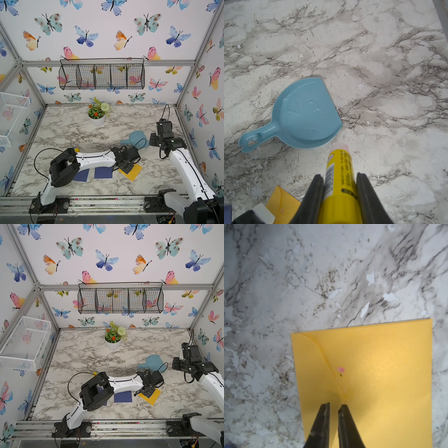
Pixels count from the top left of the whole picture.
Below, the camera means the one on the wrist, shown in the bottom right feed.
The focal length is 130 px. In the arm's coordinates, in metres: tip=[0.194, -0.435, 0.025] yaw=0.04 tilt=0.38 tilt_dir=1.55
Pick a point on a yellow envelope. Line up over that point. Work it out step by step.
Yellow envelope: at (374, 379)
Spot straight below the gripper: (332, 403)
Offset right in the picture ≈ 0.033 m
Offset up in the picture ≈ 0.020 m
Picture right, in the arm's axes = (cos(yaw), sin(yaw)) = (cos(0.04), sin(0.04)) = (0.999, 0.040)
Picture up, in the arm's axes = (-sin(yaw), cos(yaw)) = (-0.040, 0.999)
Move = offset right · picture right + offset up · picture up = 0.033 · (0.999, 0.040) + 0.020 · (-0.040, 0.999) = (0.032, 0.021) m
Target = tip + move = (0.194, -0.435) + (0.032, 0.021) = (0.226, -0.414) m
Distance to move = √(0.032² + 0.021²) = 0.038 m
Lined up already (within 0.02 m)? 0.038 ≥ 0.02, so no
